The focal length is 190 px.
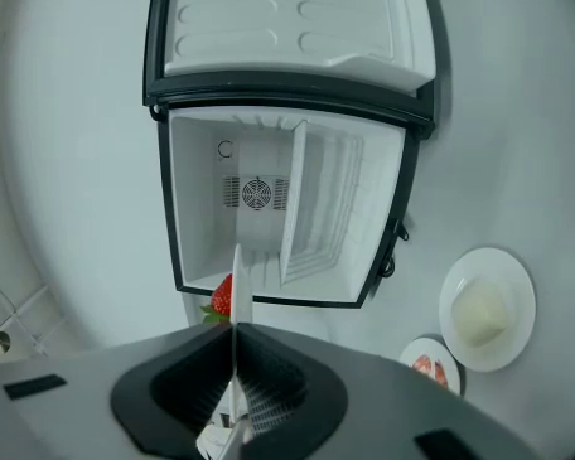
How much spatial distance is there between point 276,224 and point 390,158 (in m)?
0.349

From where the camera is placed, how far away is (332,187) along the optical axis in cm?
55.5

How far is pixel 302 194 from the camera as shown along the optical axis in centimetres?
55.8

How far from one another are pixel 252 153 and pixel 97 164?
791mm

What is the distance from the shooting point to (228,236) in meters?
0.581

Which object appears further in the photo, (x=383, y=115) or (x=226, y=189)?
(x=226, y=189)

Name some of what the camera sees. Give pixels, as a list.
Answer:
- white plate [487,309]

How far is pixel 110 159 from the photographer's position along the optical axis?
59.2 centimetres

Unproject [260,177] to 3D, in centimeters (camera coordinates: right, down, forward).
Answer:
(-7.3, -14.9, 52.1)

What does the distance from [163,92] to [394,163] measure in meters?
0.407

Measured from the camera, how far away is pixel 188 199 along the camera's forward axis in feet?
1.219

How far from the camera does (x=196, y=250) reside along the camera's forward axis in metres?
0.434

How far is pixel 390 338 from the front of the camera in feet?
1.265

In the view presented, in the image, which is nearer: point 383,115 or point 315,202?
point 383,115

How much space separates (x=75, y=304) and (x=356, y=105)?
2.219 meters

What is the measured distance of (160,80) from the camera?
0.636ft

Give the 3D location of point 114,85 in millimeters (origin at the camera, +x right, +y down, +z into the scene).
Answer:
(-674, -631, 465)

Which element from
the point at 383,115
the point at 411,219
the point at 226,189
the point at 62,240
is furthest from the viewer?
the point at 62,240
